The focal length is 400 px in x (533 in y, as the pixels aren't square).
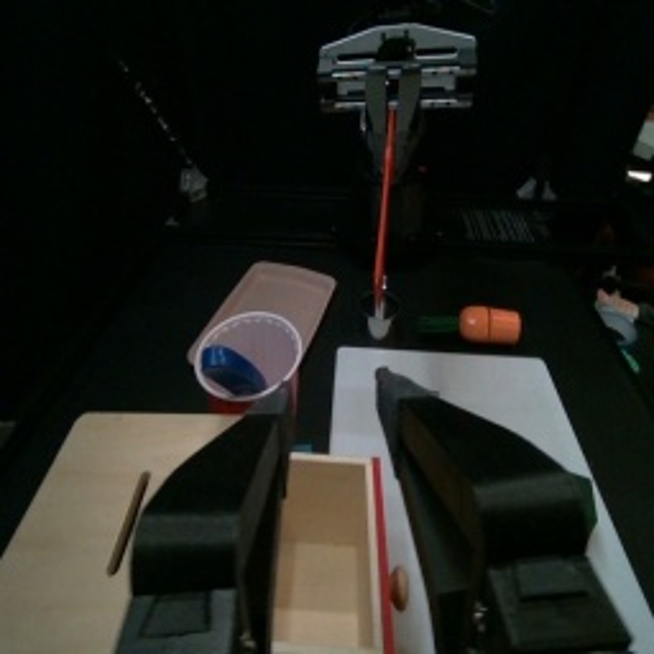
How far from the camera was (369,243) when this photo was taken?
70.4cm

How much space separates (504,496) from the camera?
75 mm

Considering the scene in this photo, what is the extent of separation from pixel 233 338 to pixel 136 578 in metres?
0.349

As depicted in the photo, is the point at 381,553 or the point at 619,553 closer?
the point at 381,553

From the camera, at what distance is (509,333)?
529 millimetres

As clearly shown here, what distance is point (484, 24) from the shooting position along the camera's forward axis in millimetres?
745

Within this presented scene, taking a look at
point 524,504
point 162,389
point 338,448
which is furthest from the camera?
point 162,389

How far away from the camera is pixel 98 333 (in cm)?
57.6

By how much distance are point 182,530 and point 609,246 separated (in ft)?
2.762

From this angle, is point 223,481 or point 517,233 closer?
point 223,481

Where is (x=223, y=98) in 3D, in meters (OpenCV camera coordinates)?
(-0.233, -0.397, 0.878)

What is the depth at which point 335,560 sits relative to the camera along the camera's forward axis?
0.331 meters

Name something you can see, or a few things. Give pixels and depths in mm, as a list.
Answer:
- small orange toy (486,323): 532 mm

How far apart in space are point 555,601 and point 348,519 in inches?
10.75

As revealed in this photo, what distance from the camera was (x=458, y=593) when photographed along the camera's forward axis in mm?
102

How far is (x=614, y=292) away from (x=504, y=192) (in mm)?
278

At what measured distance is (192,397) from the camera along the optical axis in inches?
19.55

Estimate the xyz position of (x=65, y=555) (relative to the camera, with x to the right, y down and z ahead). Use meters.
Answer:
(-0.165, 0.105, 0.246)
